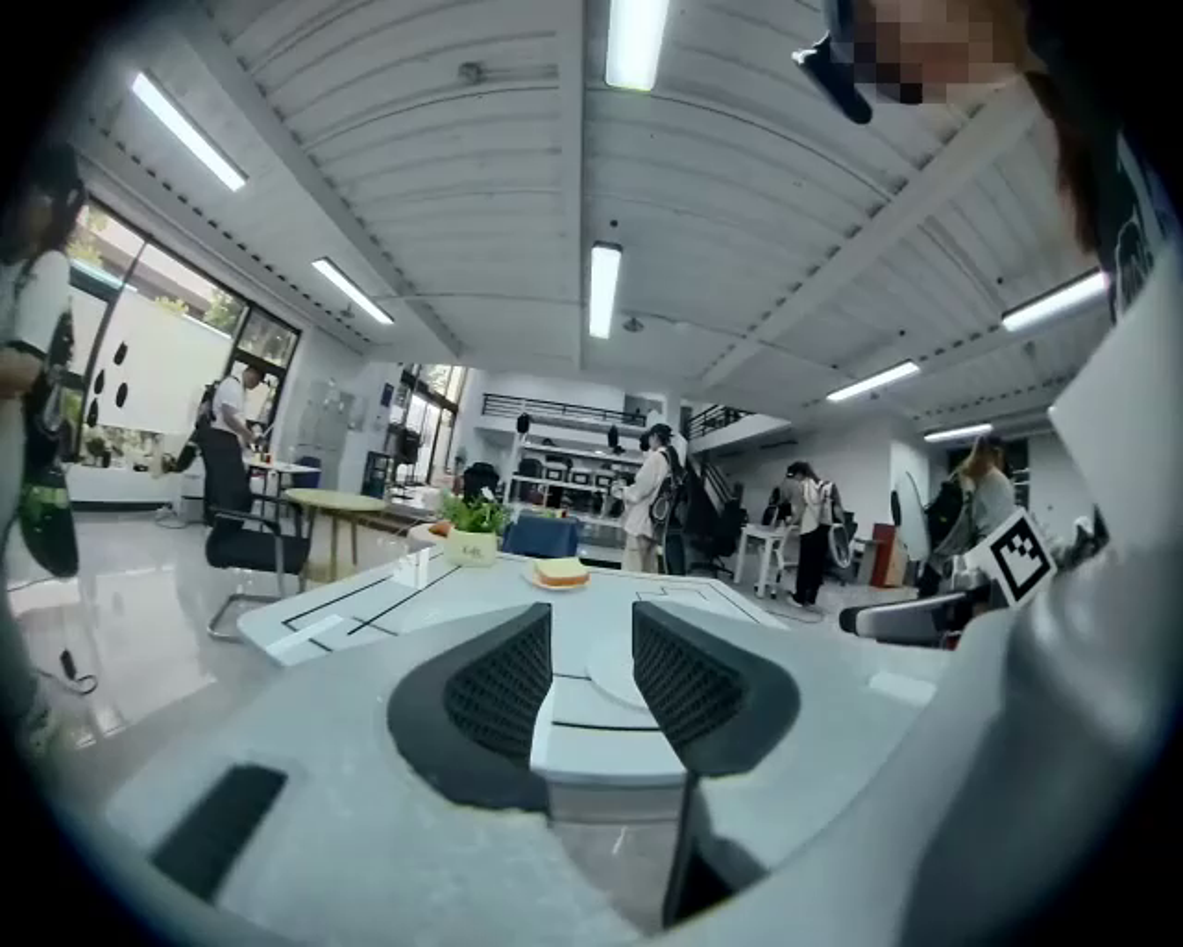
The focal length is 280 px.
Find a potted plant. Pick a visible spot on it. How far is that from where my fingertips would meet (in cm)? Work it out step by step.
Where the fingertips would meet: pixel (610, 594), depth ≈ 11.0 cm
Potted plant: pixel (477, 520), depth ≈ 63.4 cm
Ahead = object depth − fingertip depth = 63.4 − 11.0 = 52.4 cm
Right of the fingertips ≈ -27.8 cm
Down from the fingertips ≈ 7.8 cm
Straight-line distance = √(ahead² + right² + down²) = √(52.4² + (-27.8)² + 7.8²) = 59.8 cm
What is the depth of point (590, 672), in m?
0.281
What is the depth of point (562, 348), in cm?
376.7
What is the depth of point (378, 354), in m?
3.751
